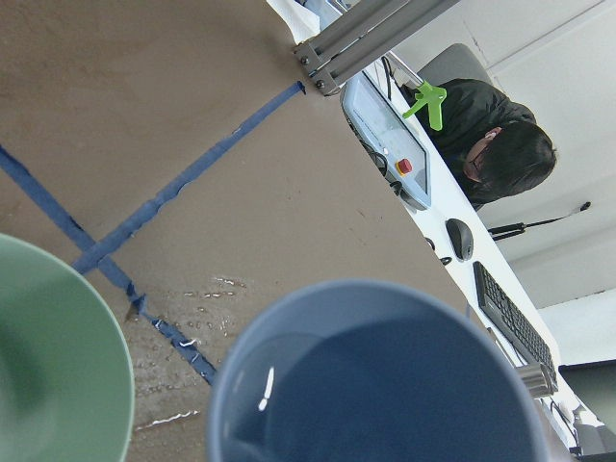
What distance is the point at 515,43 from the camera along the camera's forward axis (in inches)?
81.78

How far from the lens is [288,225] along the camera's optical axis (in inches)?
15.40

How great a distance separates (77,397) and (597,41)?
2410 mm

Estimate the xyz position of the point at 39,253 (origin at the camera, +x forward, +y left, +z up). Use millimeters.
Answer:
(174, 105, -9)

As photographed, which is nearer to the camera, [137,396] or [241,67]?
[137,396]

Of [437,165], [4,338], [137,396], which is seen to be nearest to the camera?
[4,338]

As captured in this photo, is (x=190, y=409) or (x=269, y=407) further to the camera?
(x=190, y=409)

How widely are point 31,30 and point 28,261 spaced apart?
0.17 m

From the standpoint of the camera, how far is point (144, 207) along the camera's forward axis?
280mm

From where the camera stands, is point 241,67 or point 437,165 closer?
point 241,67

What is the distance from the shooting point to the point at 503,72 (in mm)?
2153

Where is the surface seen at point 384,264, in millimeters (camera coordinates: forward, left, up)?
(505, -85, -39)

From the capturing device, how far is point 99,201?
0.842ft

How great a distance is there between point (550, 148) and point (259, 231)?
1156mm

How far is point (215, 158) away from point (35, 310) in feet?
0.62

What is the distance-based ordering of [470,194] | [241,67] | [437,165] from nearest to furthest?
[241,67] → [437,165] → [470,194]

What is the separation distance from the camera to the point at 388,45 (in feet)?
1.60

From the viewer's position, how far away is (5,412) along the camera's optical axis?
0.594ft

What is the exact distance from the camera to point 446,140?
1.42 meters

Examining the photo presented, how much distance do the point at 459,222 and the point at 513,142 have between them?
15.01 inches

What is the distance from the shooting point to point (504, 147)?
1270 mm

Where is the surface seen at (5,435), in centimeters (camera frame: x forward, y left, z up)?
(17.8, 12.3, -8.3)

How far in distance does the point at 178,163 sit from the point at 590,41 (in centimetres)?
226.3
